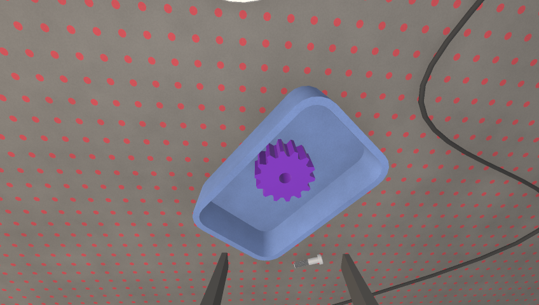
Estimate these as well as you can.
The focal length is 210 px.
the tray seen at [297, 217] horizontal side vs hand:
right
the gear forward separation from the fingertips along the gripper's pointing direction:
1.4 centimetres
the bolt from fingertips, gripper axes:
3.0 centimetres right, 5.5 centimetres down, 5.1 centimetres forward
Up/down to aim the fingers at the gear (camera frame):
up
